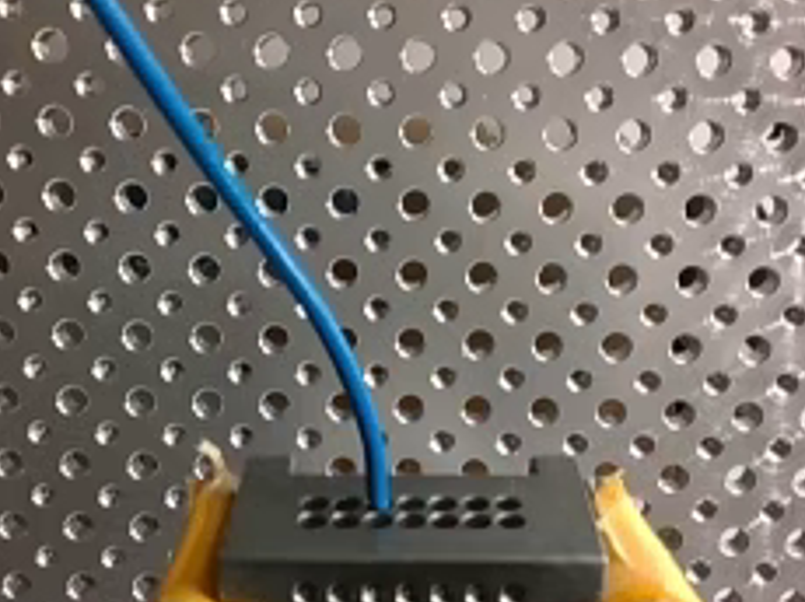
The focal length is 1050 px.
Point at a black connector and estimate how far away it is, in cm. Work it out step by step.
Pixel: (414, 530)
Opposite edges: (225, 542), (600, 542)
Size in pixels = 600 - 225 = 375 px
Real size ≈ 4.0 cm
Depth = focal length × real size / size in pixels = 1050 × 4.0 / 375 = 11.2 cm
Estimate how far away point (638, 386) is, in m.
0.313
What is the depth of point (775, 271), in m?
0.304
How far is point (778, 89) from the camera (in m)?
0.289
